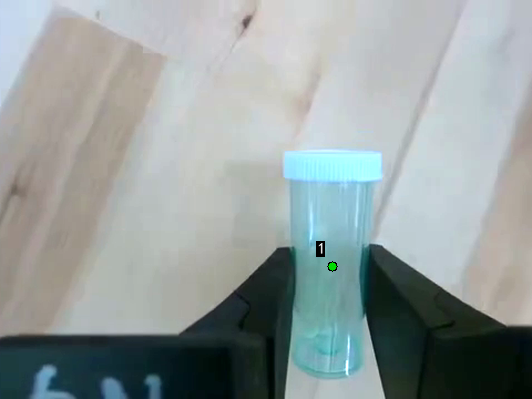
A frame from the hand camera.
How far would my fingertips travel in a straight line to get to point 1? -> 0.5 inches
